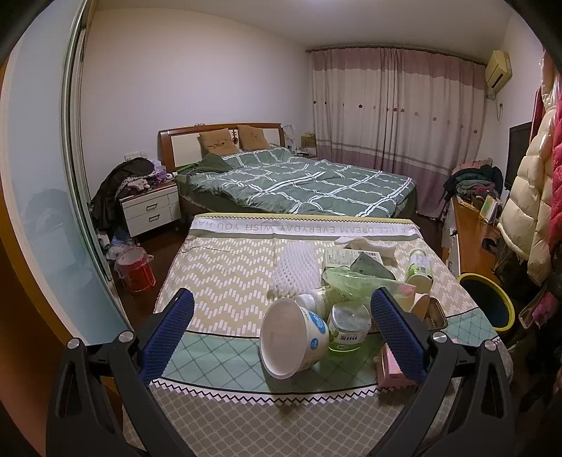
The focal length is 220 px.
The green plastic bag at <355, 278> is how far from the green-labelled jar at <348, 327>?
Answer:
2.9 in
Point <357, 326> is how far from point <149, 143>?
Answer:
97.1 in
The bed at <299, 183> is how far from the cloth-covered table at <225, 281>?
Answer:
52.8 in
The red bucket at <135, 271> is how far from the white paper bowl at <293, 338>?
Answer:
55.0 in
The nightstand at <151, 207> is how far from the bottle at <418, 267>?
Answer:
81.0 in
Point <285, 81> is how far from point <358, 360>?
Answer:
146.9 in
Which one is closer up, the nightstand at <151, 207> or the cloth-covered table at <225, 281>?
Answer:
the cloth-covered table
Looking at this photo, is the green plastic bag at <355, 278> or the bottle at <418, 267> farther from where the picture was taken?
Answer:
the bottle
